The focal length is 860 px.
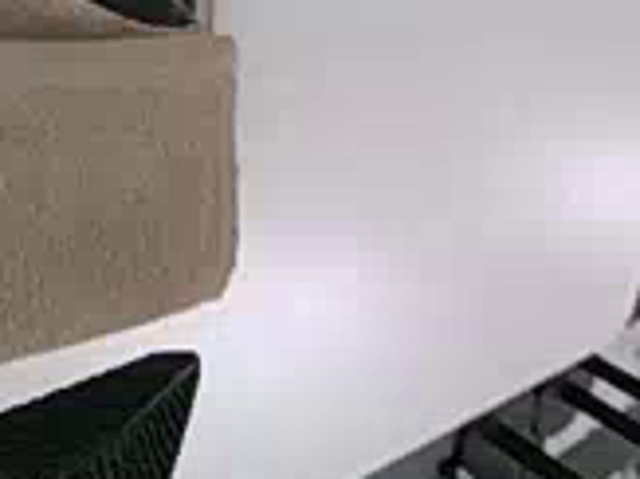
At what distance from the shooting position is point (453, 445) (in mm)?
2258

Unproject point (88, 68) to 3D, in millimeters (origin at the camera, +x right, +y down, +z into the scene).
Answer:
(-80, -62, 326)

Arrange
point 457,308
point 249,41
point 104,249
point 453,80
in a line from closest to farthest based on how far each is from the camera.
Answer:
point 104,249
point 249,41
point 453,80
point 457,308

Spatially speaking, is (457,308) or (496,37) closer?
(496,37)

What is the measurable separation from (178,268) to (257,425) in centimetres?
16.7

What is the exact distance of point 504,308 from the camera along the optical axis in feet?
2.107

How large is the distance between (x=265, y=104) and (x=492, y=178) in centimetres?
19.9

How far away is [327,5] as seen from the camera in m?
0.429

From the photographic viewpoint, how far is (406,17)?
46.4 centimetres

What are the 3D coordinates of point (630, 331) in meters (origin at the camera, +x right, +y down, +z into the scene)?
(1.037, 0.316, 2.750)

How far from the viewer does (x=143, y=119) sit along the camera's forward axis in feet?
1.153

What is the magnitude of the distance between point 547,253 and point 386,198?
19.8 cm

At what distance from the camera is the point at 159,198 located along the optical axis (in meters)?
0.369

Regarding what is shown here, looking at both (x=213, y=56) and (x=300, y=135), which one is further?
(x=300, y=135)

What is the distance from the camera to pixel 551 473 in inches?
85.02

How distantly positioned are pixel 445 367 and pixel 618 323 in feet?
0.827

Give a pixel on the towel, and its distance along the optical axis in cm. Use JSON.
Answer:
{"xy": [21, 198], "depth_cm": 33.0}

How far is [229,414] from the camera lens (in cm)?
50.3
